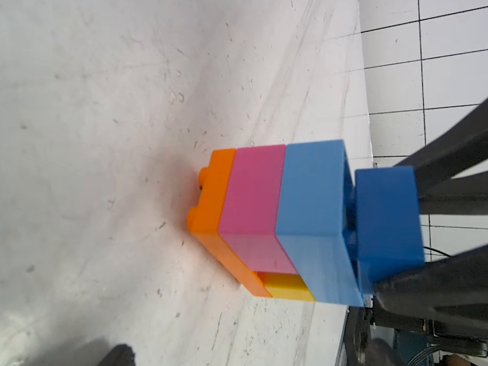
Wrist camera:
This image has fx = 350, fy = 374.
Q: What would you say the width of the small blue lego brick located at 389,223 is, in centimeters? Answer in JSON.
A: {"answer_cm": 1.9}
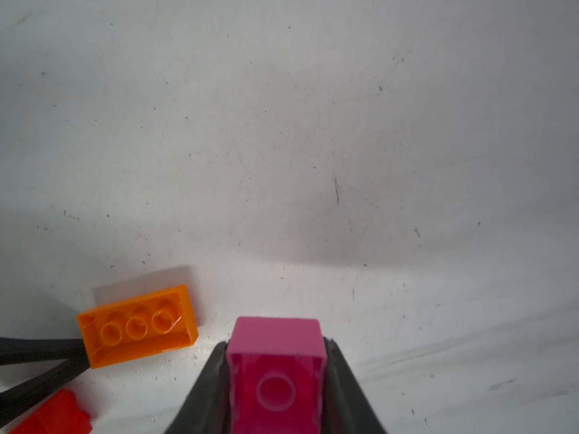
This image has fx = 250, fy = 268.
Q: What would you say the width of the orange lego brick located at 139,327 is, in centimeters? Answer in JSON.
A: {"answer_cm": 3.3}
